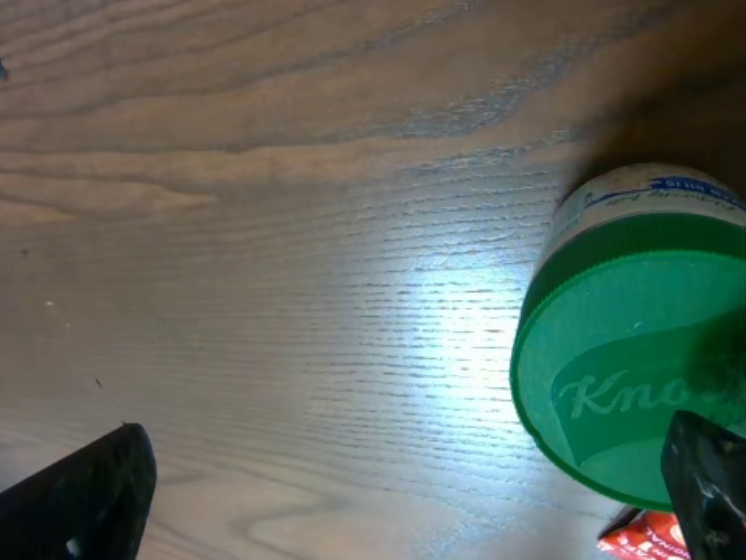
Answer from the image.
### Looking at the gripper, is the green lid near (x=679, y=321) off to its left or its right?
right

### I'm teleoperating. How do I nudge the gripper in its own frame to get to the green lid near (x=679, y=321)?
right: 5.7 centimeters, up: 2.1 centimeters, forward: 1.7 centimeters

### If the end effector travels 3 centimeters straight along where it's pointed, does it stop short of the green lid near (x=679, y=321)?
no

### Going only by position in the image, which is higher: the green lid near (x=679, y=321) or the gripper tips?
the green lid near (x=679, y=321)

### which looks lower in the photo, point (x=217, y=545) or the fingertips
point (x=217, y=545)

